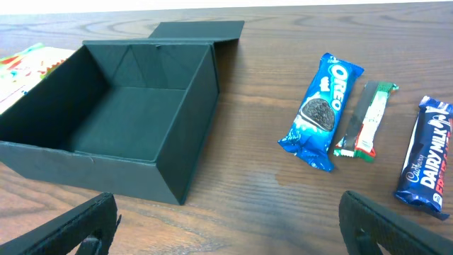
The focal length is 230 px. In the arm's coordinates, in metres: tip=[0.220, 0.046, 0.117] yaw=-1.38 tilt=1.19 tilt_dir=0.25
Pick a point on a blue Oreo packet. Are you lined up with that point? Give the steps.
Blue Oreo packet: at (307, 140)
Going straight down, the gripper lands: below the picture
Error right in the picture ≈ 0.070 m
Error up in the picture ≈ 0.107 m
Picture right, in the arm's axes = (cos(yaw), sin(yaw)) = (cos(-1.38), sin(-1.38)) = (0.190, -0.982)
Picture up, in the arm's axes = (-sin(yaw), cos(yaw)) = (0.982, 0.190)
Move = error right × picture right + error up × picture up = 0.070 × (0.190, -0.982) + 0.107 × (0.982, 0.190) = (0.118, -0.048) m
Target = tip + move = (0.220, 0.046) + (0.118, -0.048) = (0.338, -0.002) m
Distance to move = √(0.118² + (-0.048)²) = 0.127 m
Lined up (within 0.02 m)? 0.127 ≥ 0.02, so no
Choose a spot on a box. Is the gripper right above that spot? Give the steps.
Box: at (104, 130)
Going straight down, the gripper lands: below the picture
Error right in the picture ≈ -0.184 m
Error up in the picture ≈ 0.172 m
Picture right, in the arm's axes = (cos(yaw), sin(yaw)) = (cos(-1.38), sin(-1.38)) = (0.190, -0.982)
Picture up, in the arm's axes = (-sin(yaw), cos(yaw)) = (0.982, 0.190)
Move = error right × picture right + error up × picture up = -0.184 × (0.190, -0.982) + 0.172 × (0.982, 0.190) = (0.134, 0.213) m
Target = tip + move = (0.220, 0.046) + (0.134, 0.213) = (0.354, 0.259) m
Distance to move = √(0.134² + 0.213²) = 0.252 m
Lined up (within 0.02 m)? 0.252 ≥ 0.02, so no
